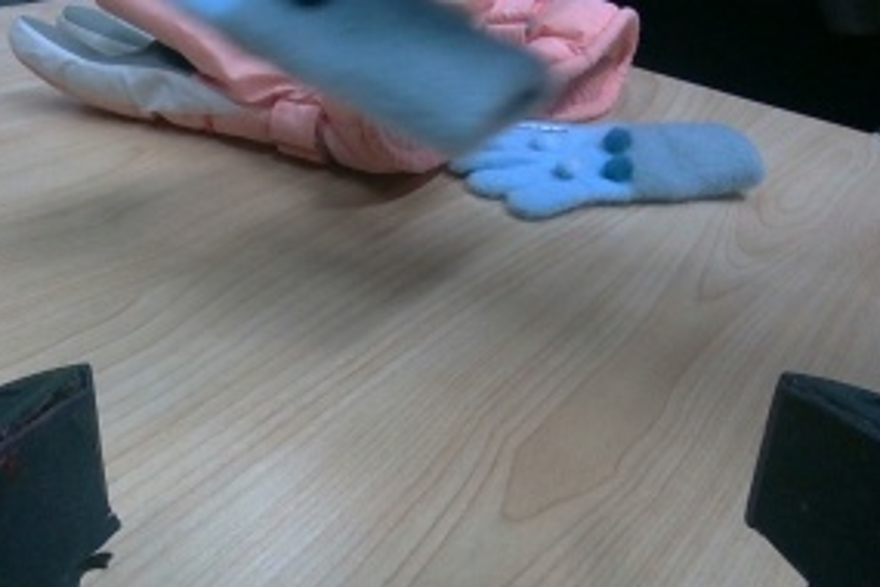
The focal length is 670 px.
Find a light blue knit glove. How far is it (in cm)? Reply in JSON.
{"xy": [557, 168], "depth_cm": 28.8}
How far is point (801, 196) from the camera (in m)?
0.304
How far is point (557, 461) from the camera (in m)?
0.170
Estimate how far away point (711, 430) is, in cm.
18.2
